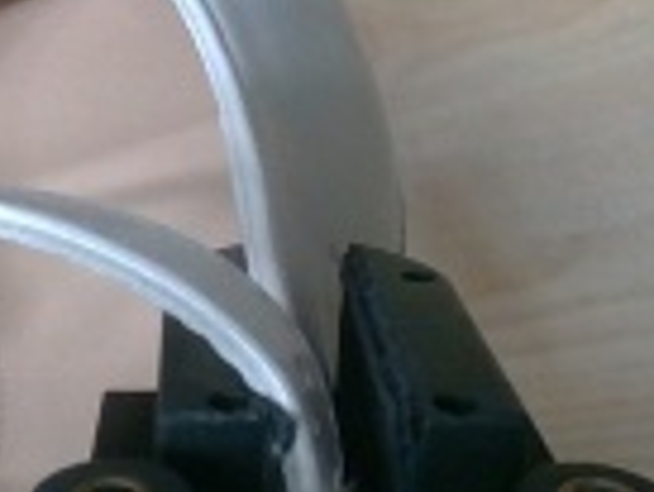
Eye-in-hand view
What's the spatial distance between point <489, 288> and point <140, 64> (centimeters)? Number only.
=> 10.0
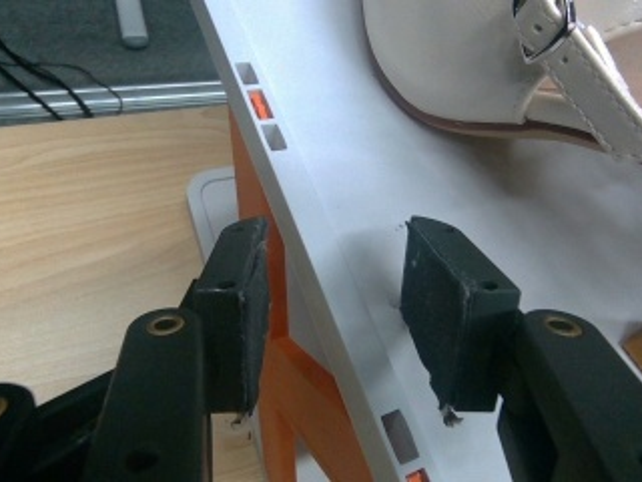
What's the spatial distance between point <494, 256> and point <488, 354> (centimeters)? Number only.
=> 4.2
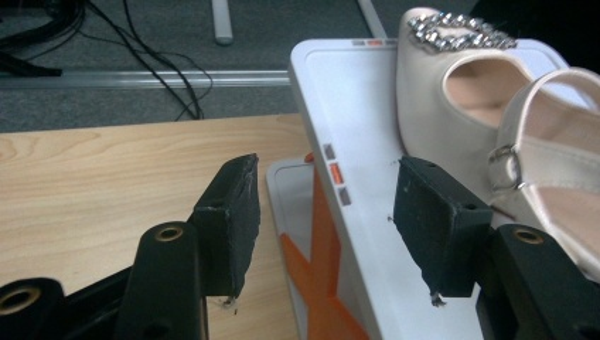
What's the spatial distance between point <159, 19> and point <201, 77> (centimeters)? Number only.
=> 38.7
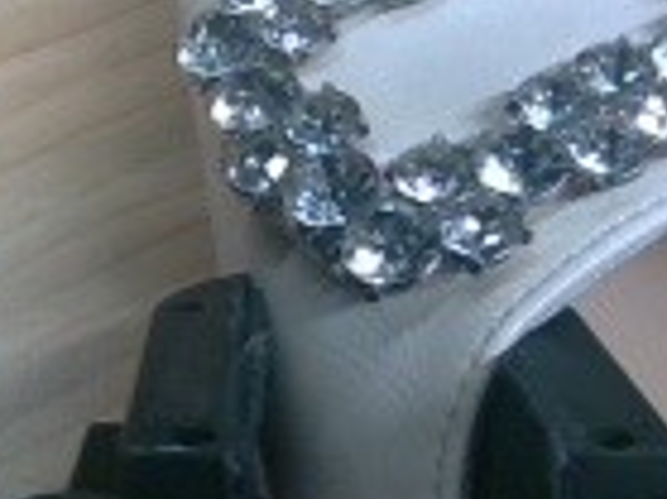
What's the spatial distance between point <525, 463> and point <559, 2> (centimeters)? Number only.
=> 4.5
